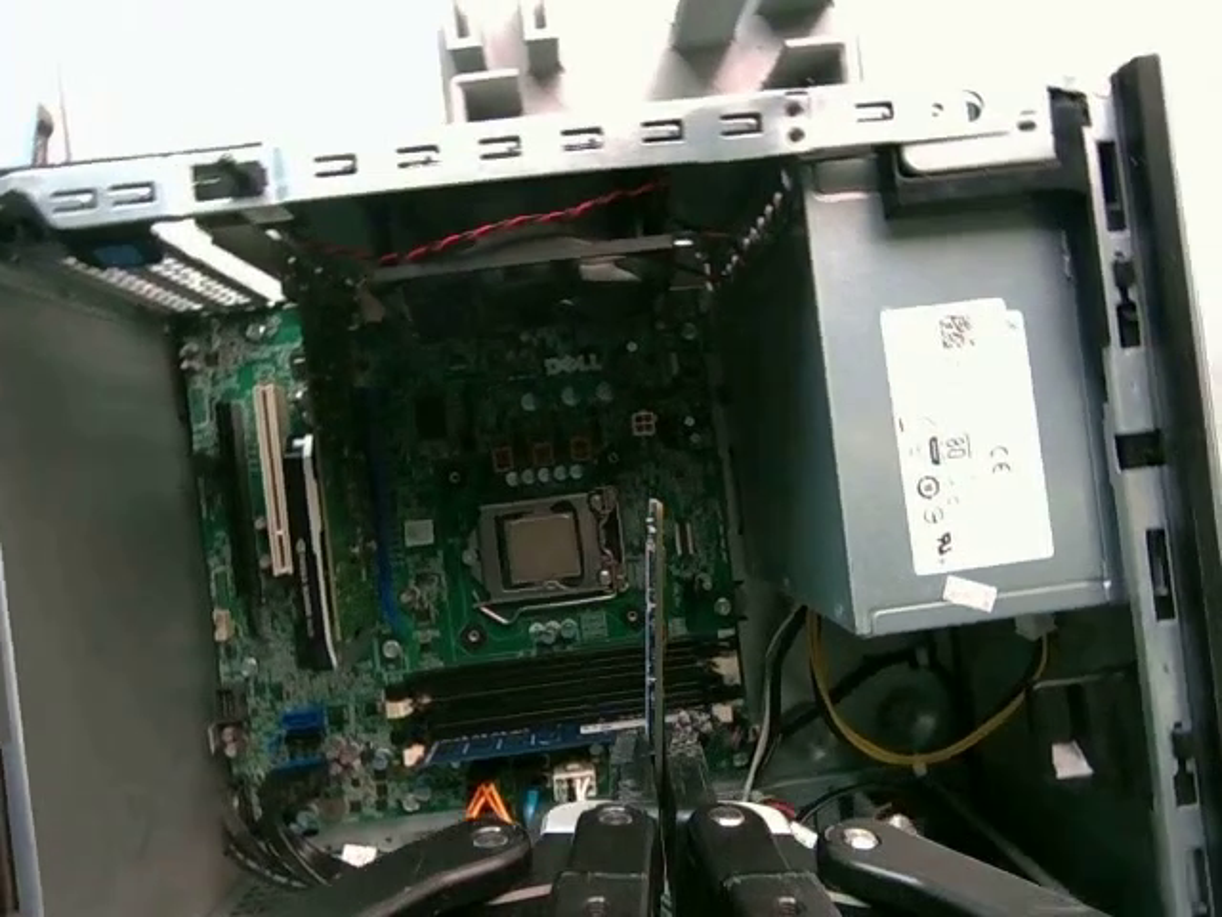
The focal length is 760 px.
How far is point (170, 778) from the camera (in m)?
0.305
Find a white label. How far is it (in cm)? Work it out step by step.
Pixel: (957, 354)
Edges: (950, 304), (985, 565)
Size in the image = sqrt((985 - 950)^2 + (565 - 304)^2) = 263 px
Actual size: about 7.7 cm
Depth = focal length * actual size / size in the image = 760 * 7.7 / 263 = 22.3 cm
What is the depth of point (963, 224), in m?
0.221
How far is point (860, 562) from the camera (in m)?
0.220
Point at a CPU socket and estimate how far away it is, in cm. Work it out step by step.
Pixel: (554, 549)
Edges: (478, 559), (622, 540)
Size in the image = sqrt((622 - 478)^2 + (559 - 540)^2) = 145 px
Actual size: about 6.7 cm
Depth = focal length * actual size / size in the image = 760 * 6.7 / 145 = 35.1 cm
